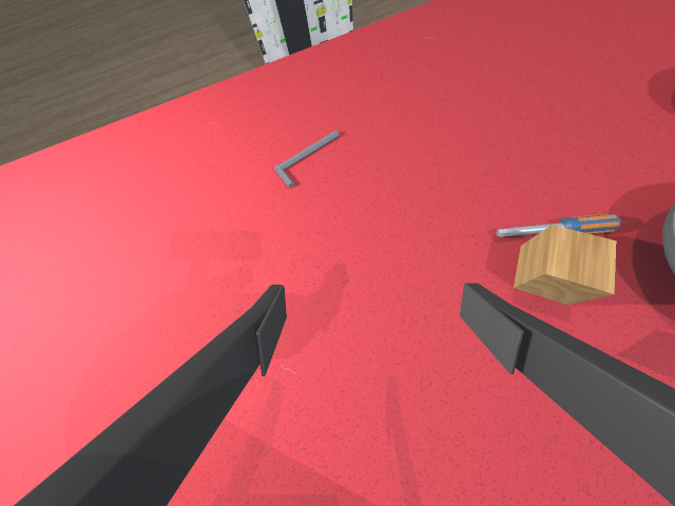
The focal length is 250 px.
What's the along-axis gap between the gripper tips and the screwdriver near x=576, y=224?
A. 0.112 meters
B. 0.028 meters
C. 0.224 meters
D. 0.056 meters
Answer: A.
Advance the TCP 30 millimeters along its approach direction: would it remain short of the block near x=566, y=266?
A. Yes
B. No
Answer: A.
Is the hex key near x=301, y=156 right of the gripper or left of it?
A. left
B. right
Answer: A.
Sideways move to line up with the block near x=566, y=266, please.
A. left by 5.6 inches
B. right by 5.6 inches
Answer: B.
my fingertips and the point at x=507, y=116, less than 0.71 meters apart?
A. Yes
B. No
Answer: A.
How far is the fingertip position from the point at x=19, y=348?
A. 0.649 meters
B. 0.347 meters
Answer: B.
